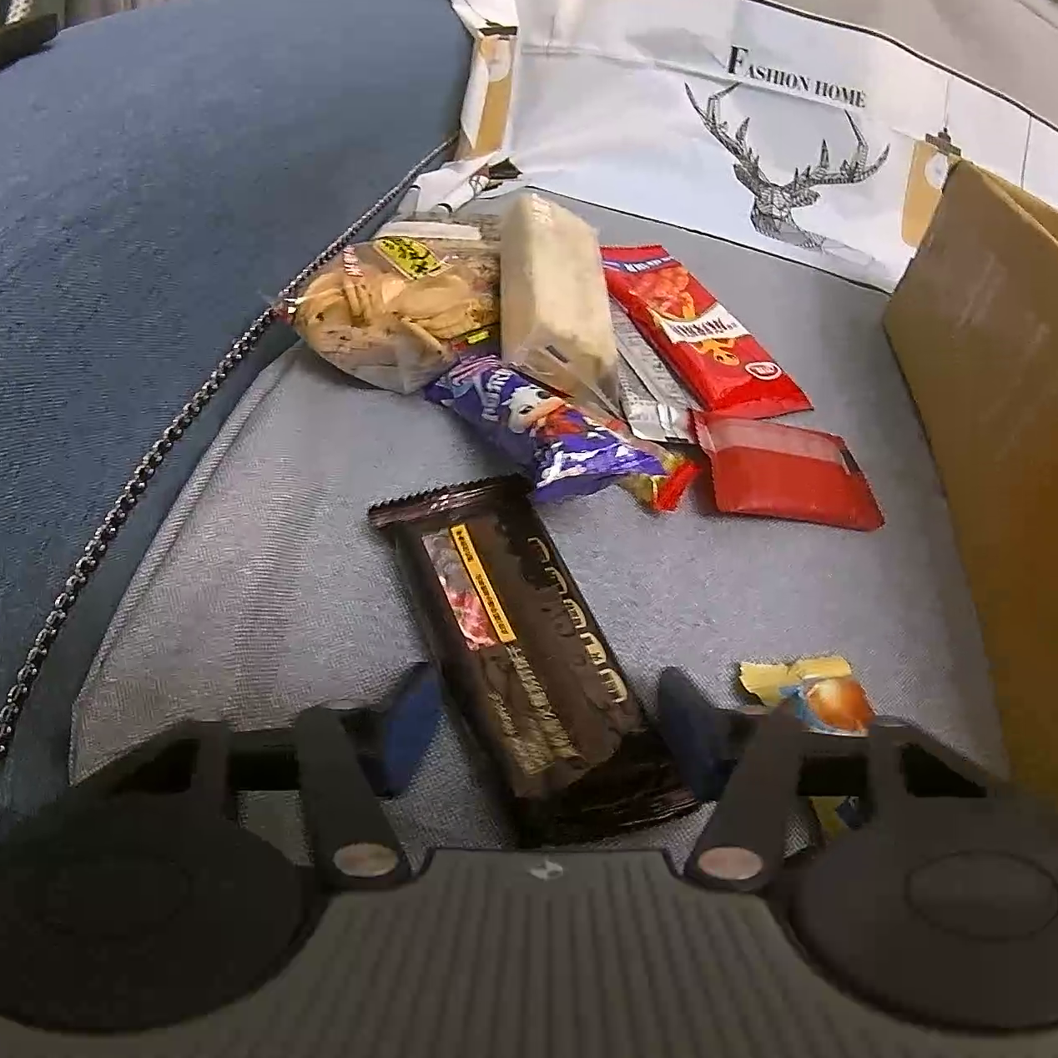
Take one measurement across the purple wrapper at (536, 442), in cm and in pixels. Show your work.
Physical span ≈ 2.5 cm
Opposite edges: (521, 467), (564, 399)
Span in pixels = √((564 − 521)² + (467 − 399)²) = 80 px
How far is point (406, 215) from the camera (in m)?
0.324
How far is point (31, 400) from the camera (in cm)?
10.4
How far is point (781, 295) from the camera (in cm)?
35.2
